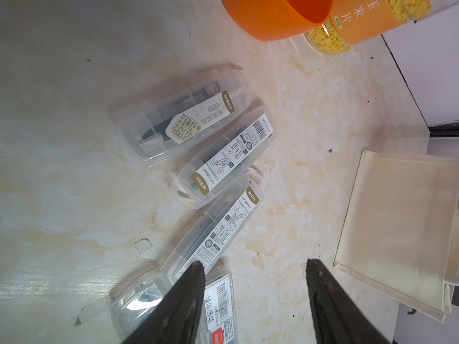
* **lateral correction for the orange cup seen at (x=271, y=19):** right
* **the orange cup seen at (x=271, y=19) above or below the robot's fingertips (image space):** above
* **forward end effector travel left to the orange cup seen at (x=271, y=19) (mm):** 161
